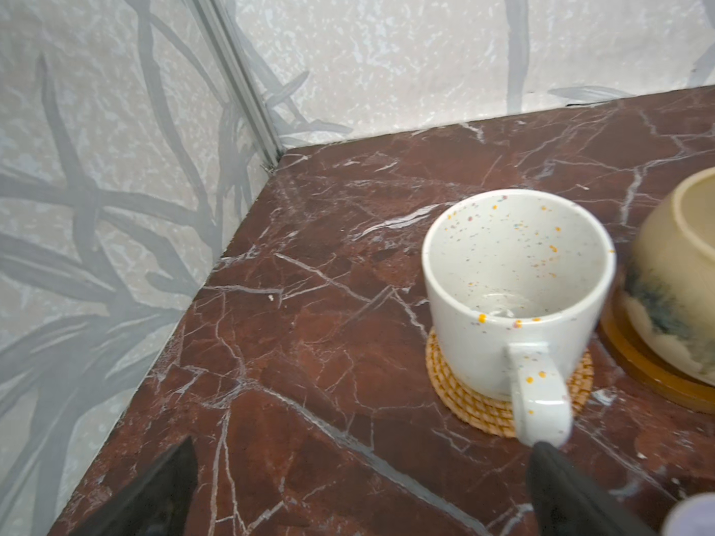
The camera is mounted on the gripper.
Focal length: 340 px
The distance of the point at (157, 34) from the woven rattan coaster at (460, 402) is about 51 centimetres.
The image puts the woven rattan coaster at (460, 402) at a depth of 23 centimetres.
The distance of the point at (437, 139) from the point at (401, 363) is about 31 centimetres.
Going straight from the point at (245, 524) to the point at (412, 433) covers 12 centimetres.
